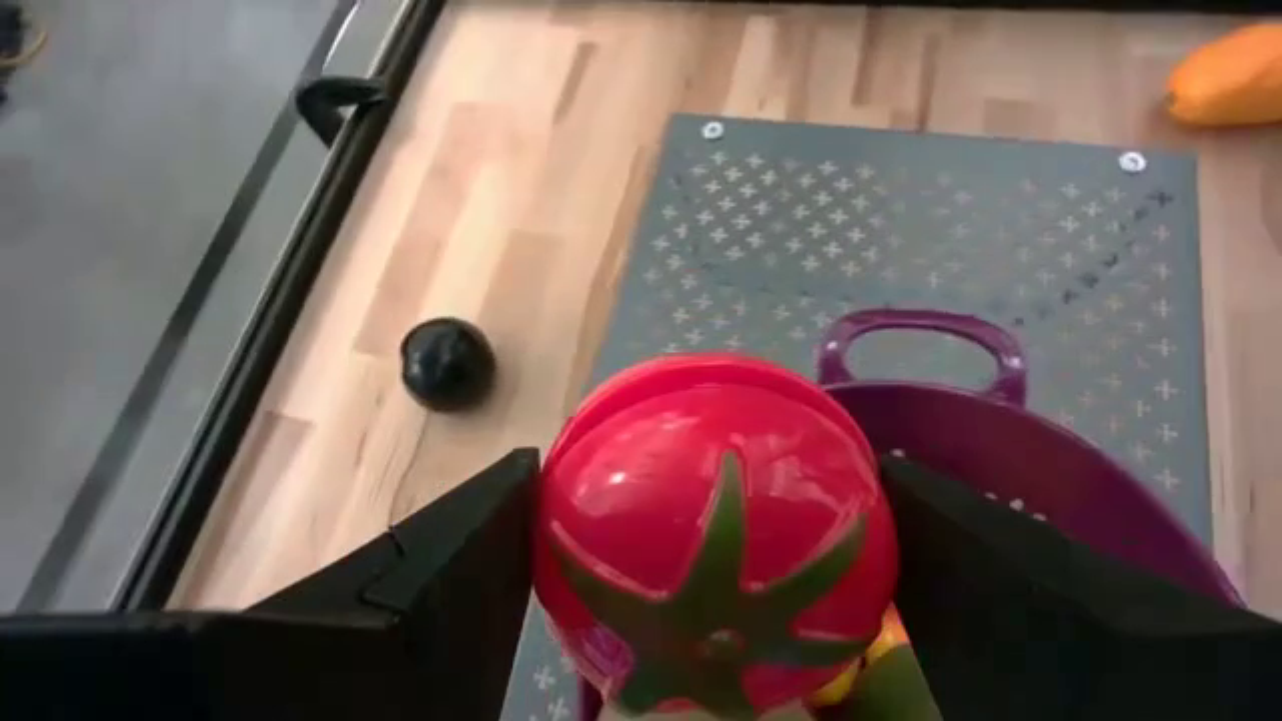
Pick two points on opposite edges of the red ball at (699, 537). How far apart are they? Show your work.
True size ~ 5.1 cm
Opposite edges: (533, 537), (896, 537)
Size in pixels = 896 - 533 = 363 px
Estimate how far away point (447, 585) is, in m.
0.067
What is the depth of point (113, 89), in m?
2.040
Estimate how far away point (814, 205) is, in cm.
27.8
